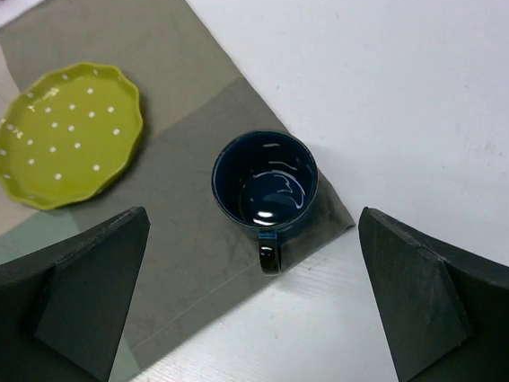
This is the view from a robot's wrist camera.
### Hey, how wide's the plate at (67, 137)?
19.3 cm

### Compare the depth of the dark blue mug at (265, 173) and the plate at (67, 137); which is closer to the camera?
The dark blue mug

